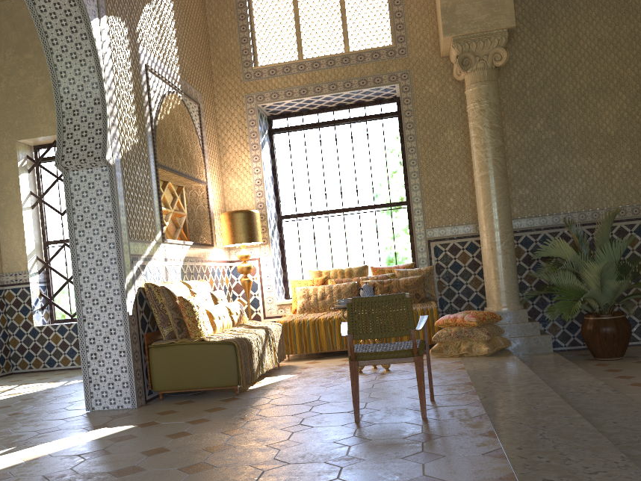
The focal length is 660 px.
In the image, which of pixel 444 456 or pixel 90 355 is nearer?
pixel 444 456

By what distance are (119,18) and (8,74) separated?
6335 millimetres

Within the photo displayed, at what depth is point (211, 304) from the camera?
9.88 meters

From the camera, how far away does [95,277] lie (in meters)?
8.36

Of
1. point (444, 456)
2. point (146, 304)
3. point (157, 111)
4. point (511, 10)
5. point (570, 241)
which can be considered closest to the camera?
point (444, 456)

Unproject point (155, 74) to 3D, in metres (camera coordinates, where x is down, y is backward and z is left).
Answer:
(-2.56, -10.31, 2.55)

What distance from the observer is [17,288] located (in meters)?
13.9

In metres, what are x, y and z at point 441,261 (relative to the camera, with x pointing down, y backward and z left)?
(0.41, -12.66, -2.29)

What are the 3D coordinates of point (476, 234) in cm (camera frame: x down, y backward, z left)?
(-10, -1259, -293)

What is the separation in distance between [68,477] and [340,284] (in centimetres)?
755

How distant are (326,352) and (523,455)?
790 cm

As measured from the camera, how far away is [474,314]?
1030cm

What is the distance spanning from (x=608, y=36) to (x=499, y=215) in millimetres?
3932

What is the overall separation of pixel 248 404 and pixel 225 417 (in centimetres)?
69

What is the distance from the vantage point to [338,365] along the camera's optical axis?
10495 millimetres

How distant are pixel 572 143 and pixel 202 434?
9111 millimetres

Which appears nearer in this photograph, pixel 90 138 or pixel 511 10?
pixel 90 138

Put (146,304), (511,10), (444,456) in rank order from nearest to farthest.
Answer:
(444,456), (146,304), (511,10)

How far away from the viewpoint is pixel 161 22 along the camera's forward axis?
10867 mm

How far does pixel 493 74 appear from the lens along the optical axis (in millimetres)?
11827

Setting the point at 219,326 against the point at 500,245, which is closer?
the point at 219,326

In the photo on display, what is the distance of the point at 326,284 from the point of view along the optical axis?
12573mm

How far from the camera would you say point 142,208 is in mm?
9198
